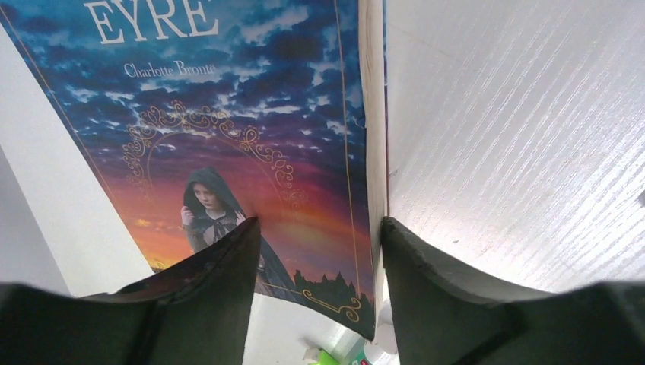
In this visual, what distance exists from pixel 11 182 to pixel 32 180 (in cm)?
2.6

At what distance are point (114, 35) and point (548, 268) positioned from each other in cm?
20.3

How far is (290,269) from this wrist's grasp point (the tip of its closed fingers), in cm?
2.7

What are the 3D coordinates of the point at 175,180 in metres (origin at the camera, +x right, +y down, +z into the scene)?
(-0.066, -0.001, 0.144)

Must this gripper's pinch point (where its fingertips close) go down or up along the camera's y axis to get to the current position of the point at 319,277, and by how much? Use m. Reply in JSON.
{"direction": "down", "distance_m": 0.026}

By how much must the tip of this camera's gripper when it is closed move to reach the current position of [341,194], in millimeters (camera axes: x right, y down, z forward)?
(8, -14, -31)

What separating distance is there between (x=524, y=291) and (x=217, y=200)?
117 millimetres

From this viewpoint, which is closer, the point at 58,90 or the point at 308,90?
the point at 308,90

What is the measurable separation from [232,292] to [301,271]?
0.183ft

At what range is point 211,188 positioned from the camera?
13.9cm

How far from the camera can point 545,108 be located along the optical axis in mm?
114

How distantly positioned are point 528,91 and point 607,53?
0.02m

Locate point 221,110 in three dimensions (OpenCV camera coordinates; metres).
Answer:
(-0.036, -0.026, 0.114)

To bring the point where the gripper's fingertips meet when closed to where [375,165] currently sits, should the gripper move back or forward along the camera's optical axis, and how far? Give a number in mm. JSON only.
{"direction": "back", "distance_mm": 28}

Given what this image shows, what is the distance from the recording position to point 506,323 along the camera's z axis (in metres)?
0.05

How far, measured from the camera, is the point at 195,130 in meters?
0.12

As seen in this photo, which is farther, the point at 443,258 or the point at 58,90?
the point at 58,90

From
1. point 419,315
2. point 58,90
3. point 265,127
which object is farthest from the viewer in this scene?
point 58,90

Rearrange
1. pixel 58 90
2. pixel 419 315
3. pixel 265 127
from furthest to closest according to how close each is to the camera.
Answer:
pixel 58 90
pixel 265 127
pixel 419 315

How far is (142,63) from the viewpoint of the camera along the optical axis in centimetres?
11.2

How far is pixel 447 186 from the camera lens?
142 millimetres

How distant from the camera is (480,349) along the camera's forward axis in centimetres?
5.8

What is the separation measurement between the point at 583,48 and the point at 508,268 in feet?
0.34

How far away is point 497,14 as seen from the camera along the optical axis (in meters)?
0.10

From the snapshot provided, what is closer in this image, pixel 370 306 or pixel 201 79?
pixel 201 79

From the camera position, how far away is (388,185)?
0.15 metres

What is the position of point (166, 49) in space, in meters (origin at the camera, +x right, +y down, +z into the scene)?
(-0.052, -0.044, 0.106)
